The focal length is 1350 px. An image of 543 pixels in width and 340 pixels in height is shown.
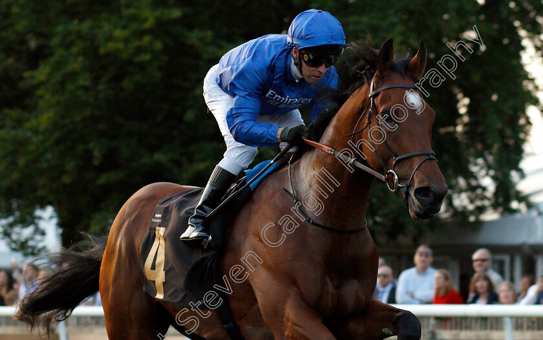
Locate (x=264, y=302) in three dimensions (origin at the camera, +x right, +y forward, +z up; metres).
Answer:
(-0.04, 6.91, -0.67)

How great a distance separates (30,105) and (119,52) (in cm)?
382

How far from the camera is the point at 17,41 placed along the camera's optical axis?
22.9m

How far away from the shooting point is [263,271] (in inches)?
276

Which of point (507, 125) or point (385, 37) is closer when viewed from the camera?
point (385, 37)

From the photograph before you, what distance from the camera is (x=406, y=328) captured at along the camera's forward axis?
6.86 meters

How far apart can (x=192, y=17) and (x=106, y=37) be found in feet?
6.76

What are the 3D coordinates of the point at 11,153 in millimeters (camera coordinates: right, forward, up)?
(-4024, 20937, 255)

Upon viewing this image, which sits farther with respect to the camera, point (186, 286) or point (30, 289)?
point (30, 289)

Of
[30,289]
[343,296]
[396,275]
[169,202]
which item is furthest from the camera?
[396,275]

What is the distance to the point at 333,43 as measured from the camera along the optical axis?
7023mm

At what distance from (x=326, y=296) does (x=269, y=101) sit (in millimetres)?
1558

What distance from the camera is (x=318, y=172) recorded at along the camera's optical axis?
7.04 m

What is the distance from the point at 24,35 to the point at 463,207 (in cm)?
814

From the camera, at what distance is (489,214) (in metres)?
24.2

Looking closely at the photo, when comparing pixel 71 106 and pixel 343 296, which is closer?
pixel 343 296

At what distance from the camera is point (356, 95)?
22.4ft

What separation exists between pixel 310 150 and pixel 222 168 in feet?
2.51

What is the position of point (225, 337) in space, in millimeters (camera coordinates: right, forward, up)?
(-270, 7914, -977)

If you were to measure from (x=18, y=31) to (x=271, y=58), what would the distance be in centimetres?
1472

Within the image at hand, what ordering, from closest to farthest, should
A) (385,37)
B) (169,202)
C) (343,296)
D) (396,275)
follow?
1. (343,296)
2. (169,202)
3. (385,37)
4. (396,275)

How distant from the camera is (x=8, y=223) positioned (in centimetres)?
2302

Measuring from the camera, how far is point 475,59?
2239 centimetres
